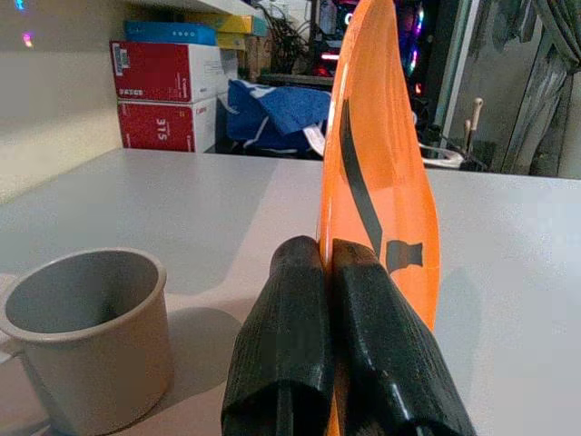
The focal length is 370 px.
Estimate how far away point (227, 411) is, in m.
0.061
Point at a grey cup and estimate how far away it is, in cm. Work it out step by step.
Location: (86, 337)
Endpoints: (19, 348), (168, 337)
Size in pixels = sqrt((168 - 19)**2 + (348 - 337)**2) = 149 px
Actual size ~ 7.6 cm
Depth = focal length * actual size / size in pixels = 370 * 7.6 / 149 = 18.9 cm
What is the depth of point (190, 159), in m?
0.705
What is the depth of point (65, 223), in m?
0.446
